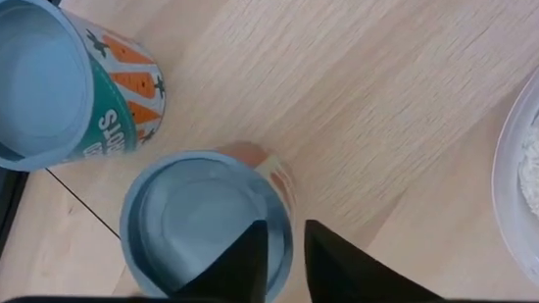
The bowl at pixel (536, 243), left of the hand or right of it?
The bowl at pixel (536, 243)? right.
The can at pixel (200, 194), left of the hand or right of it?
The can at pixel (200, 194)? left.
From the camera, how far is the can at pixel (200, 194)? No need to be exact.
Roughly 119 mm.
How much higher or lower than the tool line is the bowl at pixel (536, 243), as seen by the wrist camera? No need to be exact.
You need 40 mm down.
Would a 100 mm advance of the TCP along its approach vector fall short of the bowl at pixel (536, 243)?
No
